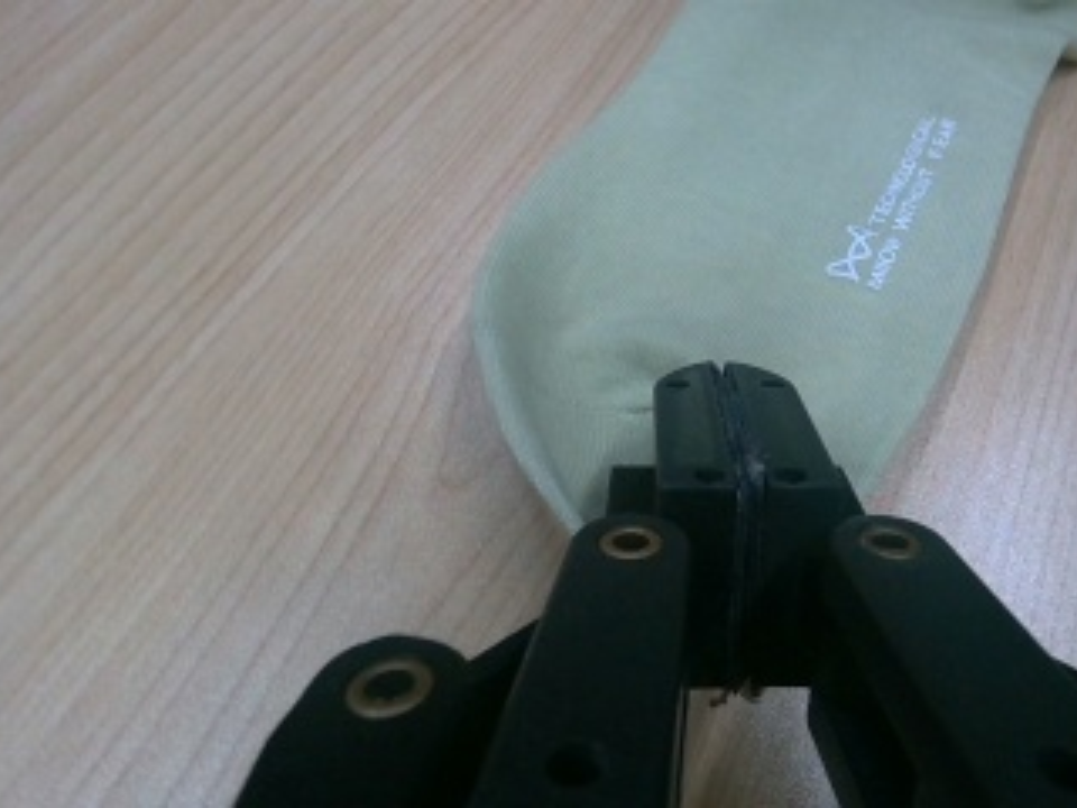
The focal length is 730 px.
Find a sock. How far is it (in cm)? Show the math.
Location: (755, 227)
Opposite edges: (592, 123), (960, 321)
Span in the image = sqrt((960 - 592)**2 + (321 - 123)**2) = 418 px
True span ~ 7.4 cm
Depth = focal length * true span / span in the image = 730 * 7.4 / 418 = 12.9 cm
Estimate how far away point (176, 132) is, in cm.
15.0
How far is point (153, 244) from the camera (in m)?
0.136
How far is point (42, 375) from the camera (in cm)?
12.3
